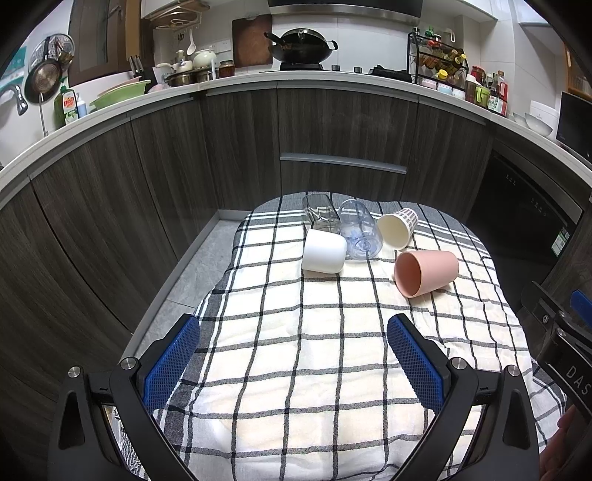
Question: Compare the spot at pixel (384,173) with the spot at pixel (334,300): which one is closer to the camera? Answer in a sentence.
Answer: The spot at pixel (334,300) is closest.

Question: Report the depth value at the spot at pixel (287,147). Tell me briefly.
Answer: Maybe 93.8 centimeters.

Question: Give me the range from the camera to the spot at pixel (440,101). Answer in a sentence.
Answer: I'd say 62.7 centimeters.

Question: In this photo, does the spot at pixel (390,157) lie less than 69 centimeters from the point the shot was taken from?
Answer: no

Question: nearer the camera? the spot at pixel (338,375) or the spot at pixel (335,141)
Answer in a sentence.
Answer: The spot at pixel (338,375) is closer.

Question: I need the actual distance from the spot at pixel (338,375) to the spot at pixel (335,141), not the on-screen one. Tell me briefly.
Answer: Just about 89.5 centimeters.

